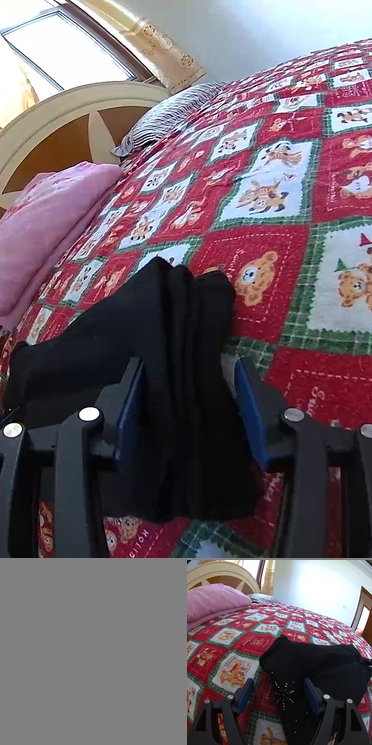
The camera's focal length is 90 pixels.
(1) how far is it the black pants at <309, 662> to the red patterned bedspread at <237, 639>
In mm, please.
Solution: 171 mm
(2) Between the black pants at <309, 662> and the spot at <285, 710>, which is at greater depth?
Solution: the black pants at <309, 662>
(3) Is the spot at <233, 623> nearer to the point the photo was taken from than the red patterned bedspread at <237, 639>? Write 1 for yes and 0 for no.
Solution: 0
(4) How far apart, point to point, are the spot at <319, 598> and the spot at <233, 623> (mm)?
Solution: 2186 mm
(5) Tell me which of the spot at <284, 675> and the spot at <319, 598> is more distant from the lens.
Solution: the spot at <319, 598>
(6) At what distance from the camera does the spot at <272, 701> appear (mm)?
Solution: 108 mm
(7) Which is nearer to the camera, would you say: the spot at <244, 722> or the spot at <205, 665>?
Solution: the spot at <244, 722>
